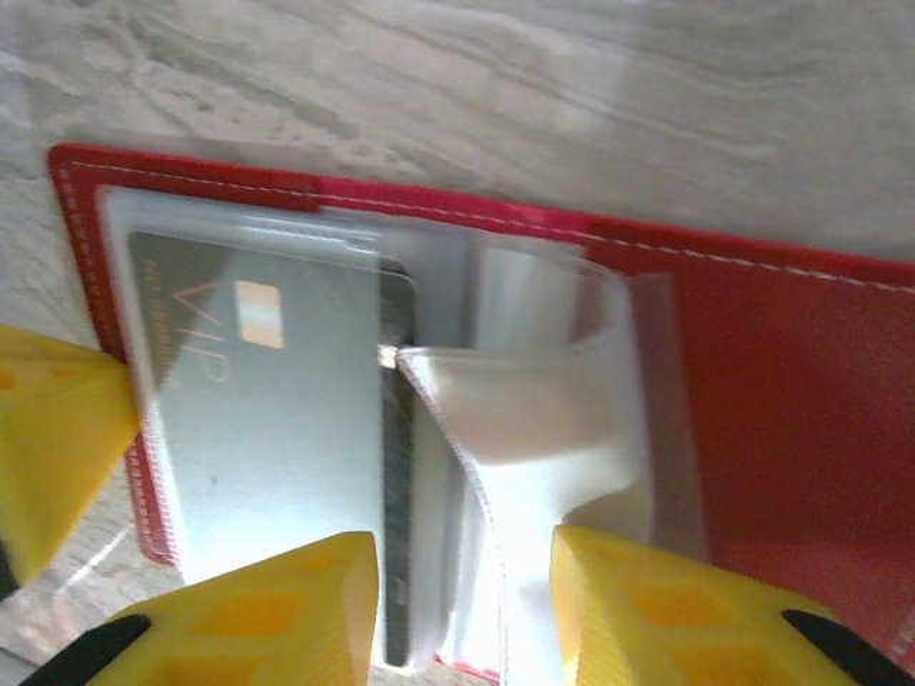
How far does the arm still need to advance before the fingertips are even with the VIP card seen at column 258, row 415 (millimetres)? 17 millimetres.
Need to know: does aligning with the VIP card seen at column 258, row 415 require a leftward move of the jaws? Yep.
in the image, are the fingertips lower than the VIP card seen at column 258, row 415 Yep.
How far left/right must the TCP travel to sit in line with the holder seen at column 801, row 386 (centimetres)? Right by 4.7 centimetres.
